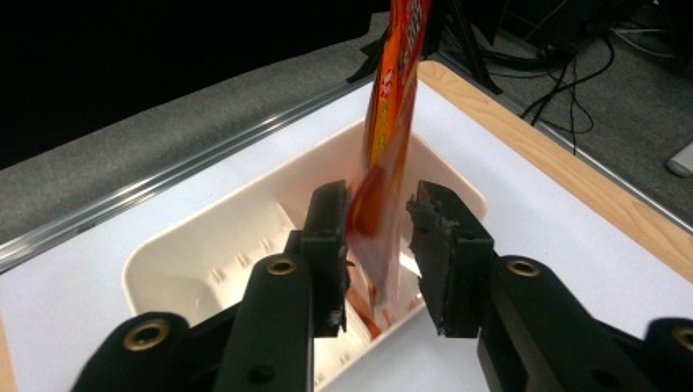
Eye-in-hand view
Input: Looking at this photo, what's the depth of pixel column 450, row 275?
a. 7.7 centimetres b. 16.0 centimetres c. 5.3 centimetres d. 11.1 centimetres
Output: a. 7.7 centimetres
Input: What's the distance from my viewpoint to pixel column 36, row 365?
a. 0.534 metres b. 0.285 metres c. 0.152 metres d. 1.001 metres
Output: b. 0.285 metres
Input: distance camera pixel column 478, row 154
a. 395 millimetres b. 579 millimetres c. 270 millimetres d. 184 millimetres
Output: a. 395 millimetres
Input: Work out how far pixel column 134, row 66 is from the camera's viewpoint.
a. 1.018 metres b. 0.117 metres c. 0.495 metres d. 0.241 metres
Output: a. 1.018 metres
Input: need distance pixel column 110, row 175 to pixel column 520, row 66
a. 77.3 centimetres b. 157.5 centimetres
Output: b. 157.5 centimetres
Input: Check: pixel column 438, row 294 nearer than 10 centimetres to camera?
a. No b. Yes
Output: b. Yes
